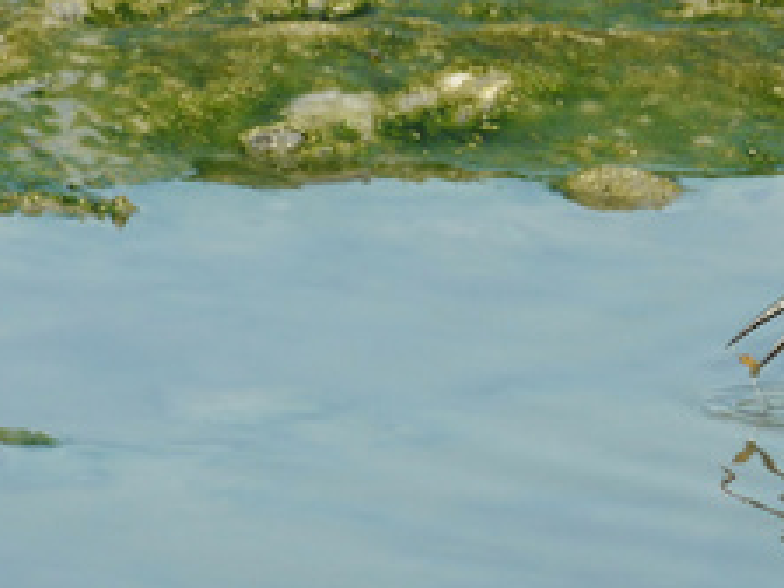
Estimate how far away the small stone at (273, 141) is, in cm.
1430.5
